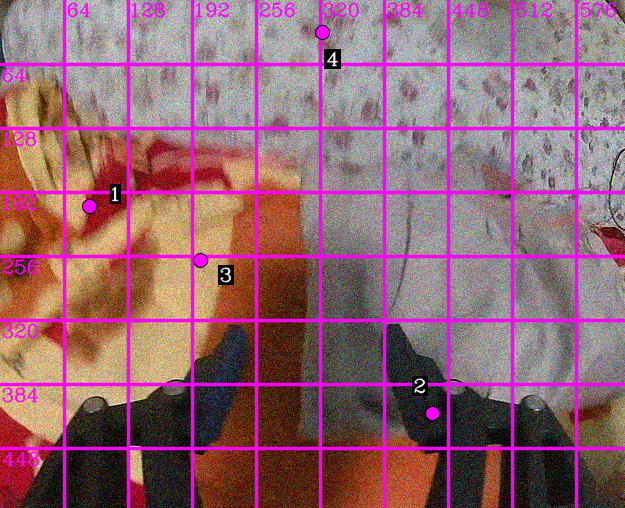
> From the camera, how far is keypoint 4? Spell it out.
twenty-nine centimetres
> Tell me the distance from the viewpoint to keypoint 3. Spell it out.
twenty-three centimetres
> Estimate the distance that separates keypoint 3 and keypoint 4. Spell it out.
thirty-one centimetres
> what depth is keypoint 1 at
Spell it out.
twenty-six centimetres
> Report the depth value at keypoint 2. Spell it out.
seven centimetres
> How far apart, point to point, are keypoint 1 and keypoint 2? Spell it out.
thirty-six centimetres
